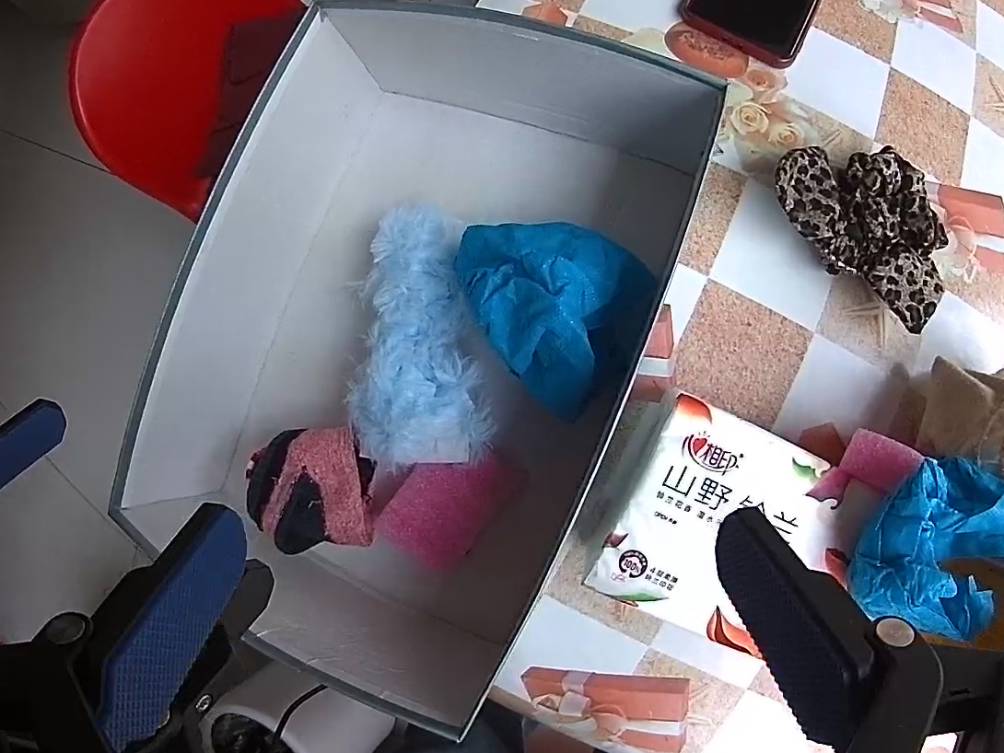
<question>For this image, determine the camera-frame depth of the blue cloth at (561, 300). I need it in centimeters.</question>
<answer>I'd estimate 20.7 cm.</answer>
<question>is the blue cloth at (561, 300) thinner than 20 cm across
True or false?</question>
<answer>True.</answer>
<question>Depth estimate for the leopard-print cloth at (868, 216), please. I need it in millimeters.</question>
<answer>About 227 mm.</answer>
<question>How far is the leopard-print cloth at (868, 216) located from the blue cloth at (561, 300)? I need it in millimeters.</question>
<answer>About 169 mm, straight-line.</answer>
